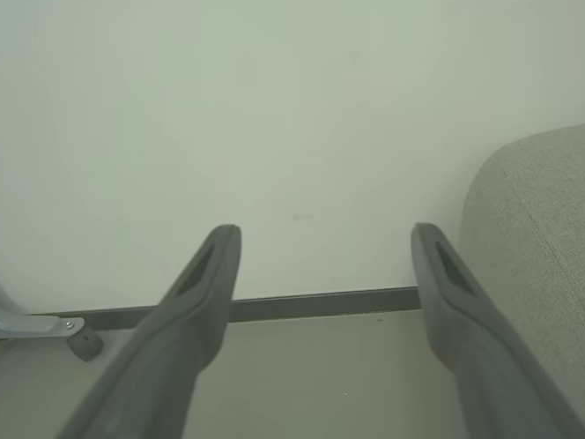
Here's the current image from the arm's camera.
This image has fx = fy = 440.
The camera sees the surface at (99, 360) at a depth of 31 inches.
Measured from the camera, the farther of the surface at (524, 167) and the surface at (336, 158) is the surface at (336, 158).
Along the optical axis, the surface at (325, 235) is offset behind the surface at (462, 147) by 4 inches.
The surface at (325, 235) lies at a distance from the surface at (99, 360) of about 18 inches.
As the crow flies, the surface at (524, 167) to the surface at (336, 158) is 10 inches.
From the lens, the surface at (339, 415) is about 23 inches away.
Looking through the camera, the surface at (366, 193) is about 24 inches away.
The vector from the surface at (366, 193) to the surface at (462, 147) has a length of 6 inches.
